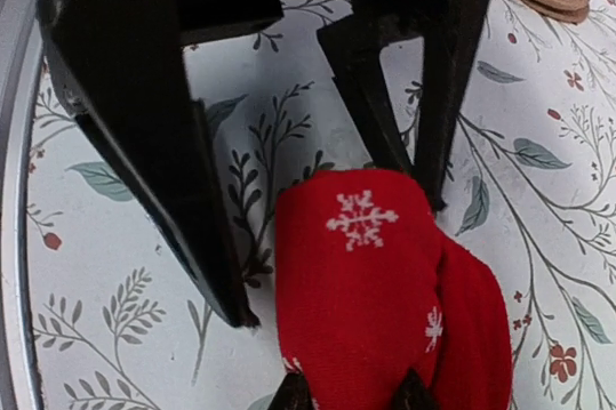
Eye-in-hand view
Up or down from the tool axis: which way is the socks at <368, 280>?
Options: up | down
up
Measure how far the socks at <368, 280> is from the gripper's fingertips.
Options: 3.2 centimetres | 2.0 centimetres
3.2 centimetres
